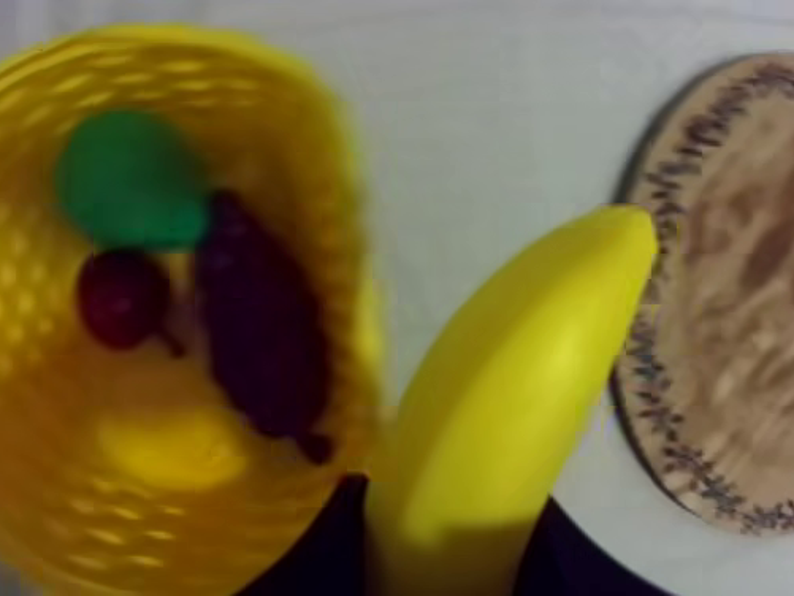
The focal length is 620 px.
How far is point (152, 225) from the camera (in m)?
0.250
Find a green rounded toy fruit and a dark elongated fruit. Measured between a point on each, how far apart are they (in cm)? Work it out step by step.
Green rounded toy fruit: at (130, 176), depth ≈ 24.1 cm
Dark elongated fruit: at (259, 324), depth ≈ 25.6 cm
Gap across the image ≈ 8.5 cm
Depth gap = 25.6 − 24.1 = 1.5 cm
Total distance = √(gap across the image² + depth gap²) = √(8.5² + 1.5²) = 8.6 cm
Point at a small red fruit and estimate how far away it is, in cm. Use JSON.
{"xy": [119, 295], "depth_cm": 26.5}
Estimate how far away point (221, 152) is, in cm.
25.8
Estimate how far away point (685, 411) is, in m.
0.333
